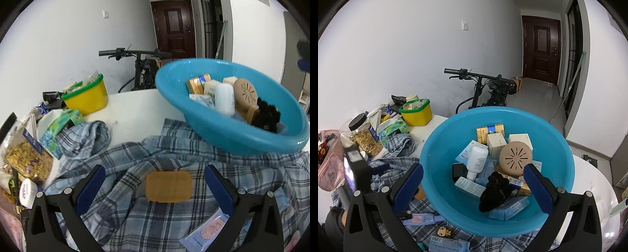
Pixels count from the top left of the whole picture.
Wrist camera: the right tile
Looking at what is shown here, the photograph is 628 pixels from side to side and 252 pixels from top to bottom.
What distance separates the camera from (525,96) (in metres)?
2.333

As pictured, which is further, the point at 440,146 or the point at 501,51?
the point at 501,51

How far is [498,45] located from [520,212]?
2.065 meters

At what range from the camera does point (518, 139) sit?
0.299m

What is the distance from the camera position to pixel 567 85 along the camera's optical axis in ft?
6.283

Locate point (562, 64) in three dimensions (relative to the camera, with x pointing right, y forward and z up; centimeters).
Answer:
(240.3, 211.3, 173.8)

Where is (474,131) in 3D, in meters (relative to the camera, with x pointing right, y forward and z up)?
(0.007, 0.371, -0.005)

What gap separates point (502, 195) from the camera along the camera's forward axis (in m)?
0.179

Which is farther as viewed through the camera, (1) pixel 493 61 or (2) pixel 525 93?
(2) pixel 525 93

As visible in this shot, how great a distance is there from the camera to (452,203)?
0.620 ft

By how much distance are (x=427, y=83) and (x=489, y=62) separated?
1.072m

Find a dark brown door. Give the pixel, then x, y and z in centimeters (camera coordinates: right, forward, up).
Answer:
[541,50], at (205.6, 253.6, 236.3)

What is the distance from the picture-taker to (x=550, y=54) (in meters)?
2.424

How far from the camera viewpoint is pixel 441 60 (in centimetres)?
84.9

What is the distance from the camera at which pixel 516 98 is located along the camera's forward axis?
2.285 m

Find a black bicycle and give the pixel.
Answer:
[484,87]

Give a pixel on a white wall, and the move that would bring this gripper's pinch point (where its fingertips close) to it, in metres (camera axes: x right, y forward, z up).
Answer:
(395, 48), offset (-0.482, 0.369, 0.543)

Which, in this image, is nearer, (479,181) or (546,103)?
(479,181)

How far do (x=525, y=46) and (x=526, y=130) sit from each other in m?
3.810

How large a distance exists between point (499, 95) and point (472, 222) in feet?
4.202

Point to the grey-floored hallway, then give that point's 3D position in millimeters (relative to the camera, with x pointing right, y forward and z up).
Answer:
[537, 93], at (1562, 2475, 875)
